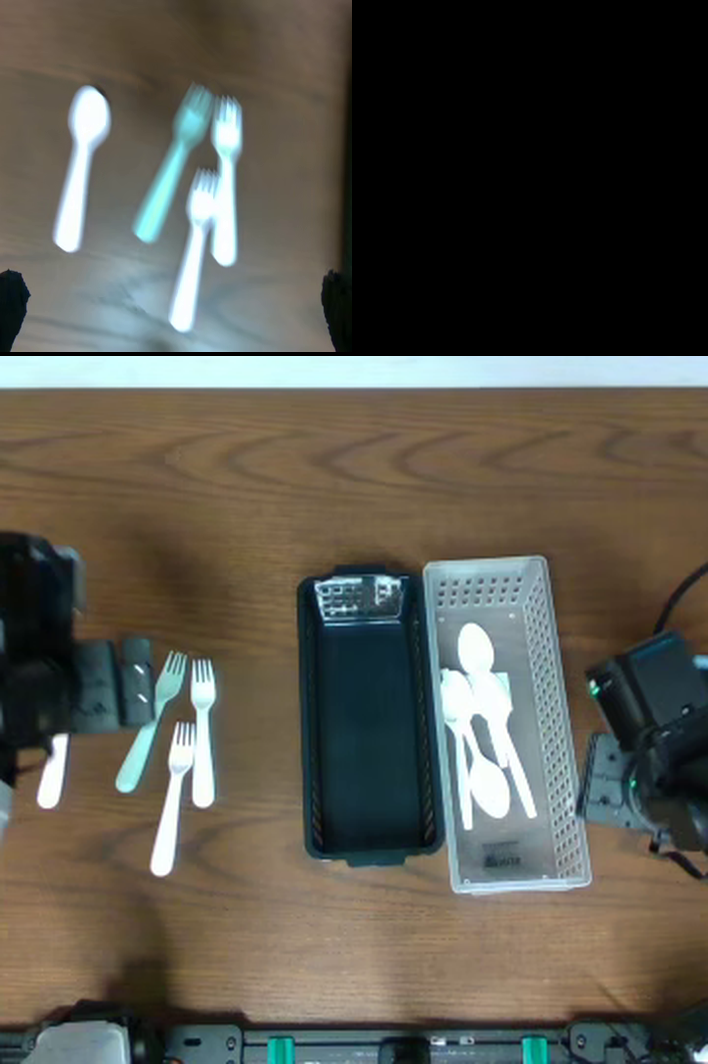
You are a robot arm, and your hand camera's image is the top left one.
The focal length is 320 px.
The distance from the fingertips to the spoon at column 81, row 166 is 24.6cm.
